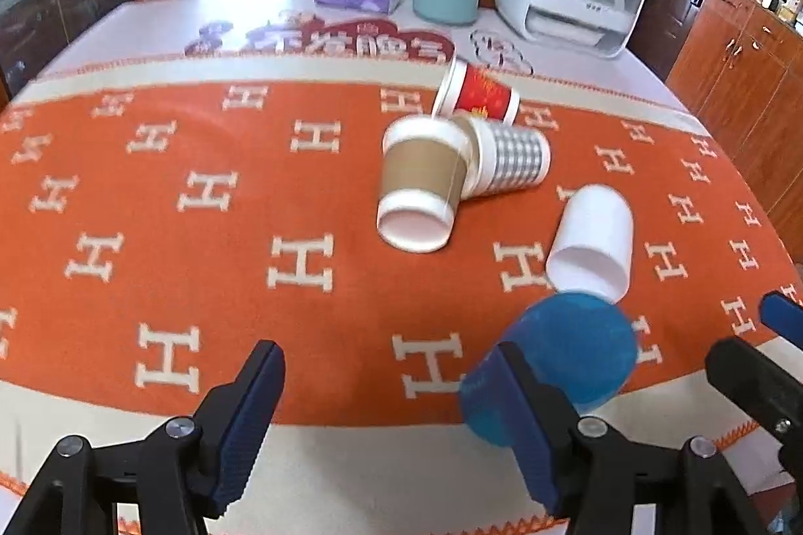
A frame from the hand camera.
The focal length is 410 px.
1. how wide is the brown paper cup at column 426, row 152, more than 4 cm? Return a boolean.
True
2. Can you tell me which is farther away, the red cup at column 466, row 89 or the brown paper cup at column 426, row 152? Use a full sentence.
Of the red cup at column 466, row 89 and the brown paper cup at column 426, row 152, the more distant from the viewpoint is the red cup.
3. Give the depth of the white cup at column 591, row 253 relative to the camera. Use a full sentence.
The white cup at column 591, row 253 appears at a camera distance of 26.7 cm.
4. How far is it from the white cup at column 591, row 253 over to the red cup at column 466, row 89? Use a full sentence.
The 3D distance between the white cup at column 591, row 253 and the red cup at column 466, row 89 comes to 20.4 cm.
